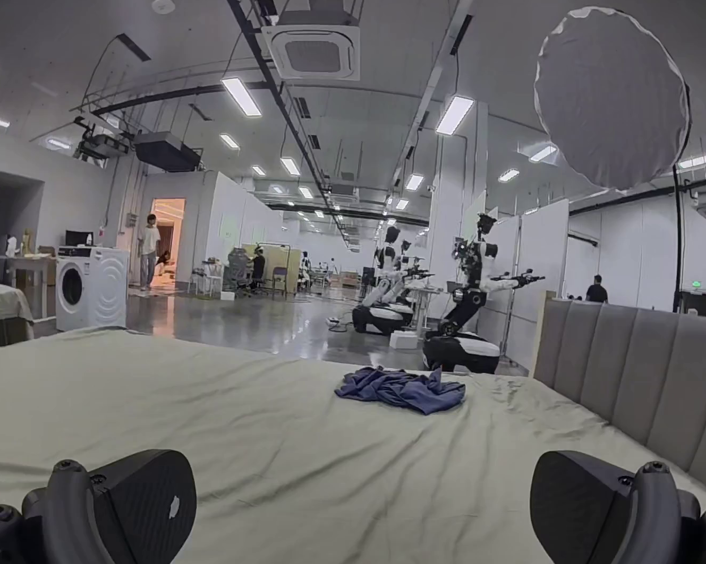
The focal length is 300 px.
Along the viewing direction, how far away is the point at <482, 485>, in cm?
about 39.7 centimeters
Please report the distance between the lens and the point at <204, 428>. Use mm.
about 489 millimeters
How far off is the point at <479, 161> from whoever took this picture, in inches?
about 235.1 inches
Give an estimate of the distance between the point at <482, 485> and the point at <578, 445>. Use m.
about 0.327 meters
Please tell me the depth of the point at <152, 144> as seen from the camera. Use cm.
about 532.6 centimeters
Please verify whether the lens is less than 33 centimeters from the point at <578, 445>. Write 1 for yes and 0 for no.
0
